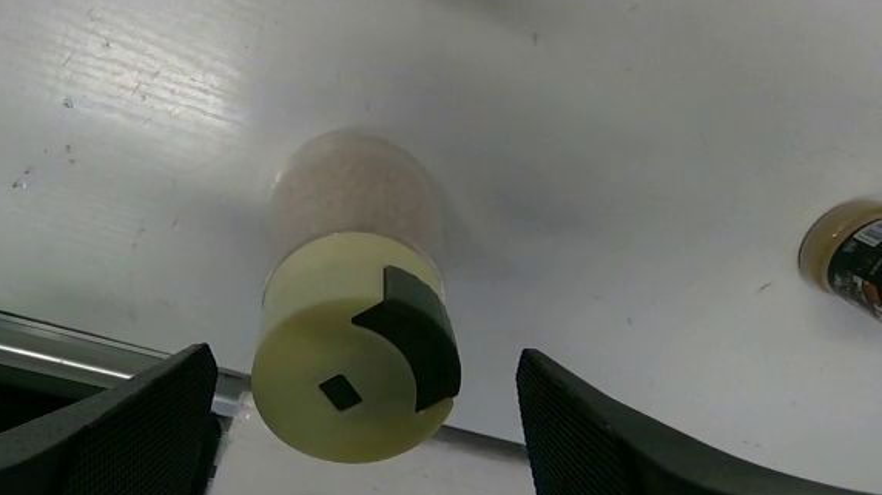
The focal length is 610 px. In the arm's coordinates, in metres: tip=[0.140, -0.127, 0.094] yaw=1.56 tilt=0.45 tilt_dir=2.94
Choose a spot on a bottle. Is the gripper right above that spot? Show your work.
Bottle: at (842, 245)
Spot straight below the gripper: (362, 356)
Gap right in the image ≈ 0.186 m
Gap up in the image ≈ -0.003 m
Image right, in the arm's axes = (cos(yaw), sin(yaw)) = (cos(1.56), sin(1.56)) = (0.011, 1.000)
Image up, in the arm's axes = (-sin(yaw), cos(yaw)) = (-1.000, 0.011)
Move = gap right · image right + gap up · image up = 0.186 · (0.011, 1.000) + (-0.003) · (-1.000, 0.011) = (0.005, 0.186) m
Goal = tip + move = (0.140, -0.127) + (0.005, 0.186) = (0.145, 0.059) m
Length of the move = √(0.005² + 0.186²) = 0.186 m
Lined up (within 0.02 m)? 0.186 ≥ 0.02, so no
